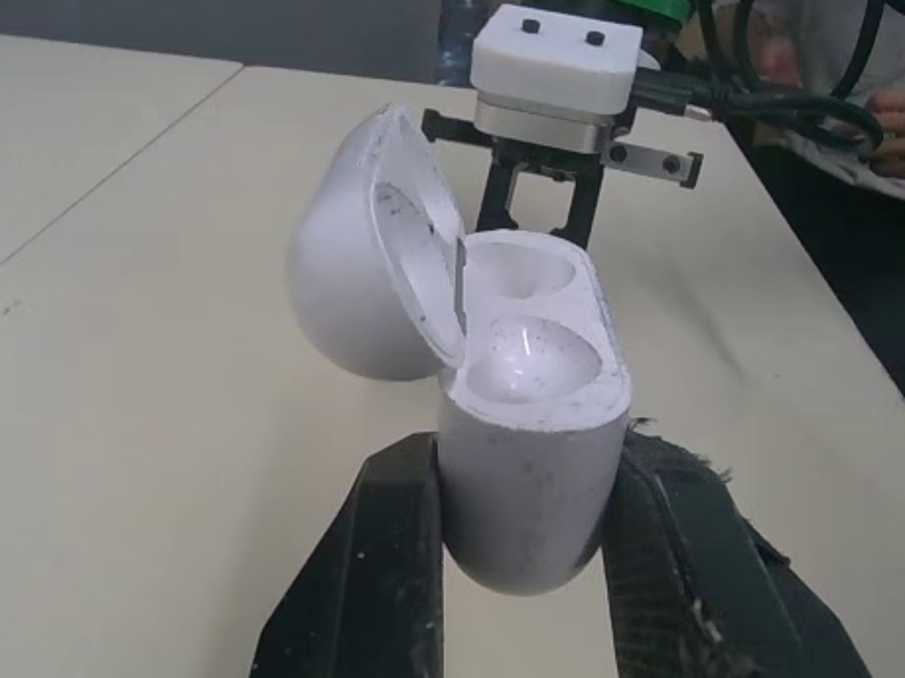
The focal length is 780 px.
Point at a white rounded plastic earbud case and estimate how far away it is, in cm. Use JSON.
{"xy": [403, 296], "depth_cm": 7.3}
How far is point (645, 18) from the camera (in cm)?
27.0
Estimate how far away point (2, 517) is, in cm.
22.4
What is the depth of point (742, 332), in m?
0.35
